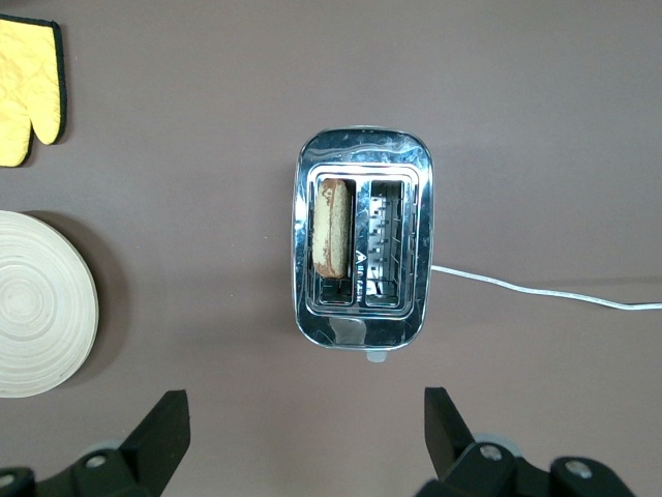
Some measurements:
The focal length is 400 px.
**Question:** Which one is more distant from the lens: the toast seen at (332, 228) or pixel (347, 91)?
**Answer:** Farther: pixel (347, 91)

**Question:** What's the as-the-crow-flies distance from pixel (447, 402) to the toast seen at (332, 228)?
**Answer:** 0.305 metres

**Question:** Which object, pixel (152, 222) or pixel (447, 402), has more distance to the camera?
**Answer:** The more distant is pixel (152, 222).

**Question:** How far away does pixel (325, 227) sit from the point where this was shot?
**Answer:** Roughly 0.425 metres.

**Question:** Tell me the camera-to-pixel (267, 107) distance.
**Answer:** The camera is 0.598 metres from pixel (267, 107).

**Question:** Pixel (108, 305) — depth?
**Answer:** 0.649 metres or so.

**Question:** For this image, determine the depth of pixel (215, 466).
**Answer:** Roughly 0.666 metres from the viewpoint.

